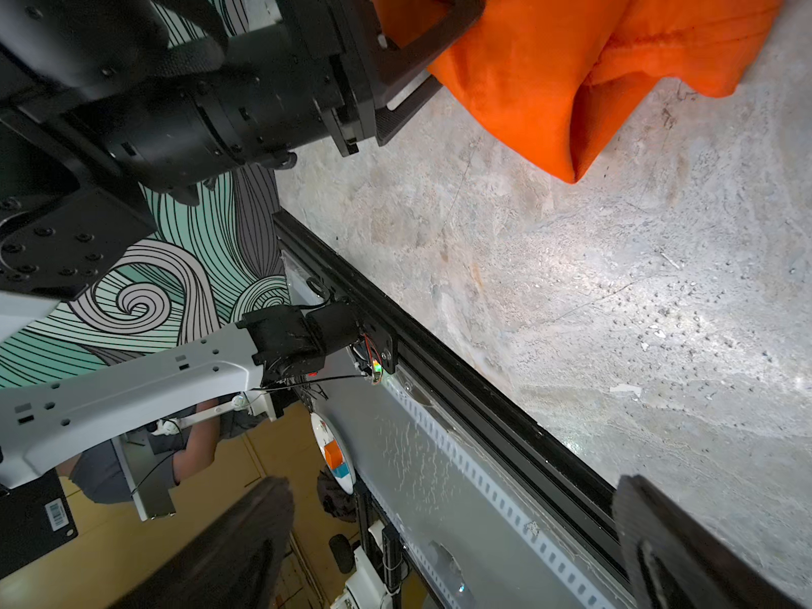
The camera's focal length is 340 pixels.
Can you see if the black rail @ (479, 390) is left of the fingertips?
nope
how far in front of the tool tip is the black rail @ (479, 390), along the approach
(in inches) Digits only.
8.4
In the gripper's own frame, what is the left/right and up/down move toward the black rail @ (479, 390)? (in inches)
right by 1.3, then down by 5.7
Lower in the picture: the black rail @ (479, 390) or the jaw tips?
the jaw tips
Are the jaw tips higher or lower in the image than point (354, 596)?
higher
